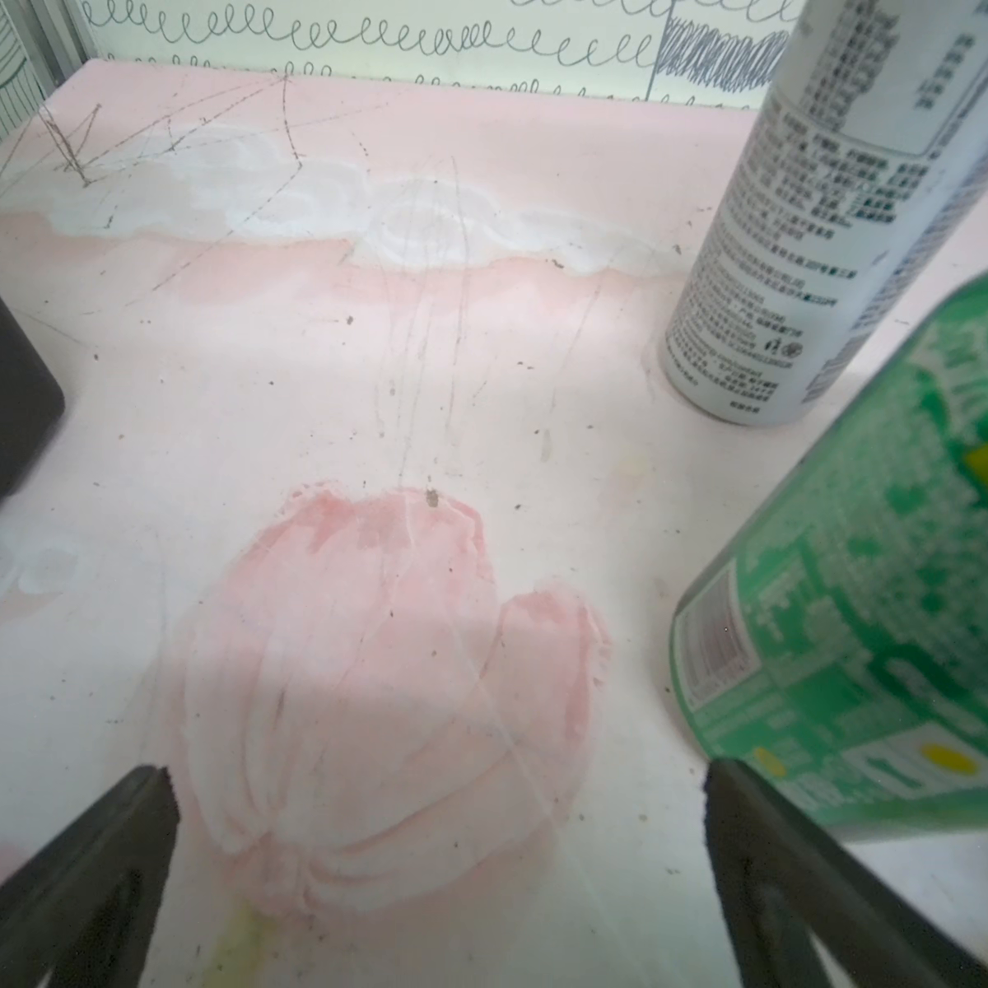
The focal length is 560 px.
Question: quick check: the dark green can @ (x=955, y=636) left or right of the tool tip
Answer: I'd say right.

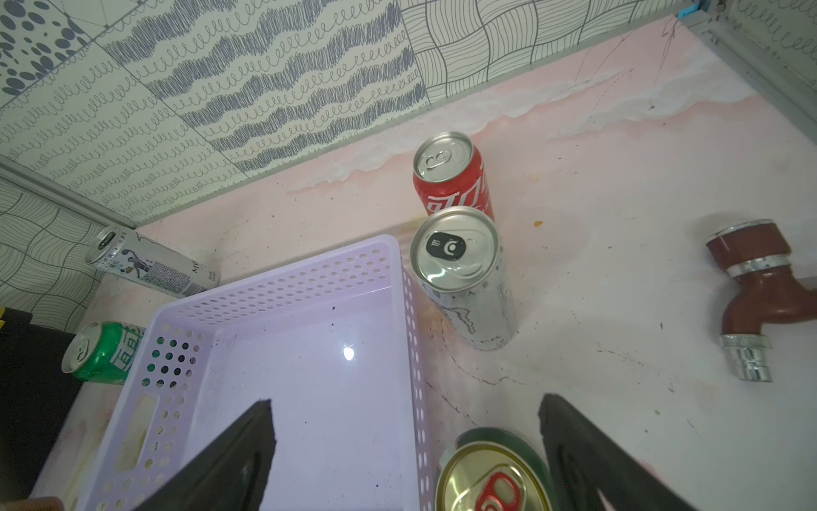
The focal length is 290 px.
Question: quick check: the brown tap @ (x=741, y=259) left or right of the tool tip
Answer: I'd say right.

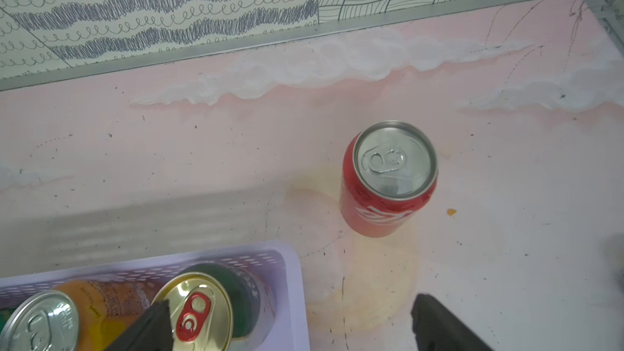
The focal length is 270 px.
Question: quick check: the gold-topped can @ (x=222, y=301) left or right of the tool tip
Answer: I'd say left.

